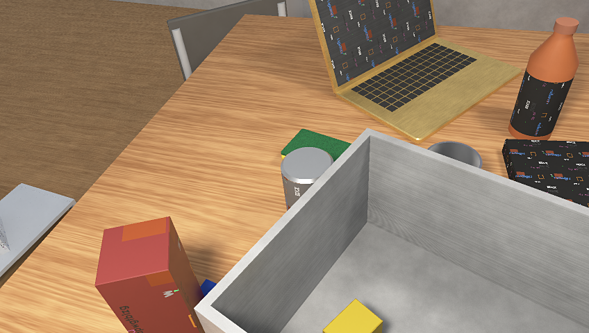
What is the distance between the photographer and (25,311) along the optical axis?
599 mm

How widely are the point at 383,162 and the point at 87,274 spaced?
1.469 feet

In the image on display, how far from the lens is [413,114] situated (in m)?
0.822

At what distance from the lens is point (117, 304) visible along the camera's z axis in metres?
0.418

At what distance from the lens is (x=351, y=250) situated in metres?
0.622

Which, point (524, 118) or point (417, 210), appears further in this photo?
point (524, 118)

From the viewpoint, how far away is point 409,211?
0.583 m

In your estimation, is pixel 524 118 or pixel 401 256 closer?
pixel 401 256

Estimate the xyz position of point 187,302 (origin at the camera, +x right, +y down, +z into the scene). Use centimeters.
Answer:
(-10.9, 13.9, 45.1)

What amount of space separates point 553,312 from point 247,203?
0.442 metres

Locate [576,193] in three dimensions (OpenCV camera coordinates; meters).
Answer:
(0.402, 0.039, 0.630)

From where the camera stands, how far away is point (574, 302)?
19.73 inches

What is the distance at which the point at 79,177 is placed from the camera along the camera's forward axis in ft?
7.281

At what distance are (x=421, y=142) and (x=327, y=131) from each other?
172 mm

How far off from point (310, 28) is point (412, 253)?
72.7 cm

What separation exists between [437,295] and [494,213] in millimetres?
136

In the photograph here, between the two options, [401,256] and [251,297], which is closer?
[251,297]

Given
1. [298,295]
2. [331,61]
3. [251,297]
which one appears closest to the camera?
[251,297]

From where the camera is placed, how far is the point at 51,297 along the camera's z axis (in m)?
0.612

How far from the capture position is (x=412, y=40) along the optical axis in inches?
38.74

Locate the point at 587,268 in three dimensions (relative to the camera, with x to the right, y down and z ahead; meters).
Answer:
(0.308, 0.107, 0.462)

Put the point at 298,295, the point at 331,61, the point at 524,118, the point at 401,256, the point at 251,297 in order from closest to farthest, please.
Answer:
the point at 251,297, the point at 298,295, the point at 401,256, the point at 524,118, the point at 331,61

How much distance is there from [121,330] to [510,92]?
31.37 inches
